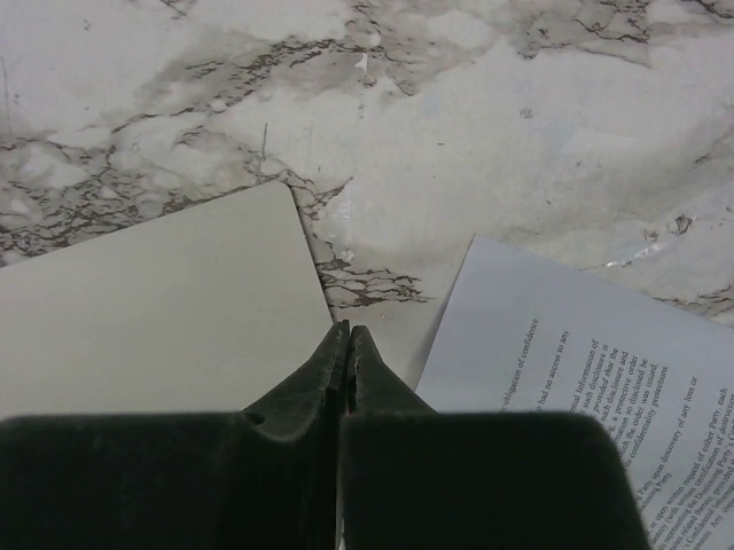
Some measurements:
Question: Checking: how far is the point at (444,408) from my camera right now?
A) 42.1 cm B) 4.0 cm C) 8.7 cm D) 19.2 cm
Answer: D) 19.2 cm

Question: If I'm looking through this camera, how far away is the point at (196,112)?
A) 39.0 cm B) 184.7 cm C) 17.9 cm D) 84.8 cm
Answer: C) 17.9 cm

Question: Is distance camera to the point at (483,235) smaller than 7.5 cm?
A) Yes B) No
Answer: B) No

